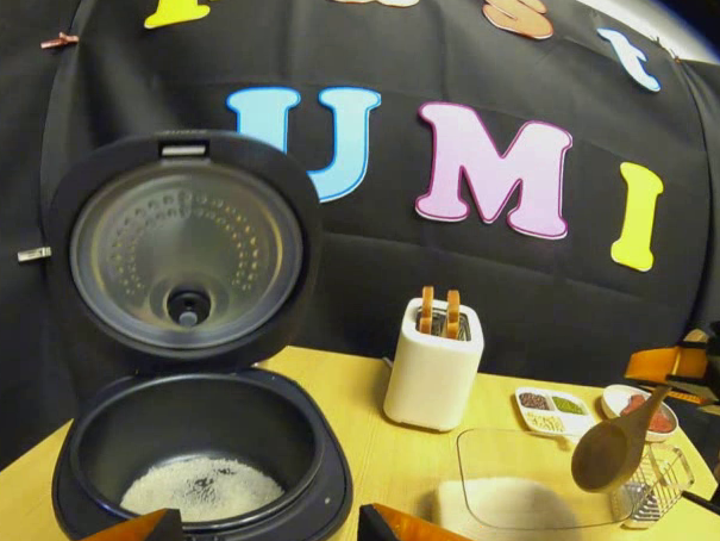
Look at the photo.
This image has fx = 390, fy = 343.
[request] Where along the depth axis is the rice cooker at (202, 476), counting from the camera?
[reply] ~12.3 in
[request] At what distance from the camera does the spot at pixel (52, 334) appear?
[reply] ~29.4 in
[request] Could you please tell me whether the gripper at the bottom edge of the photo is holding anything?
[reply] No, its orange-tipped fingers look apart and empty.
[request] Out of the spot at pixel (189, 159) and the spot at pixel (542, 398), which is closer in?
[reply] The spot at pixel (189, 159)
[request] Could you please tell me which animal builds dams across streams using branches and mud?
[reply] Beavers build dams across streams using branches and mud.
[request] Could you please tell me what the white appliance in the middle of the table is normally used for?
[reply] Toasting bread
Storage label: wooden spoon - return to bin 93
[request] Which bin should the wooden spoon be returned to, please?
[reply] The wooden spoon should be returned to bin 93.
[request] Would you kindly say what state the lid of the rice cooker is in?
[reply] The lid of the rice cooker is open.
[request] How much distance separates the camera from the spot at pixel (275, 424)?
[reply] ~13.1 in
